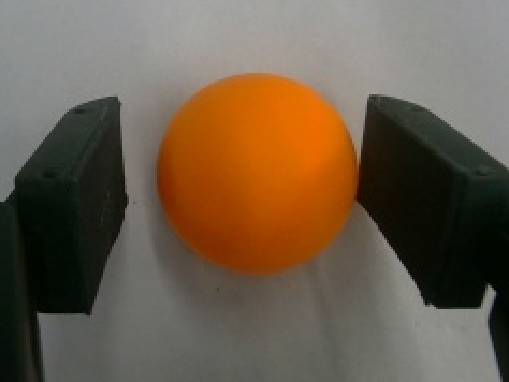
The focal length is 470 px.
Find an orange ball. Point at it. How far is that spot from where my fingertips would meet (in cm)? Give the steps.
Where the fingertips would meet: at (246, 168), depth ≈ 11.2 cm
Orange ball: at (254, 185), depth ≈ 8.3 cm
Forward = object depth - fingertip depth = 8.3 - 11.2 = -2.9 cm
Right of the fingertips ≈ -0.1 cm
Down from the fingertips ≈ 0.1 cm
Straight-line distance = sqrt(forward^2 + right^2 + down^2) = sqrt((-2.9)^2 + (-0.1)^2 + 0.1^2) = 2.9 cm
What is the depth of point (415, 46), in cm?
12.0
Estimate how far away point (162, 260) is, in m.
0.115
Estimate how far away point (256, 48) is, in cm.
12.1
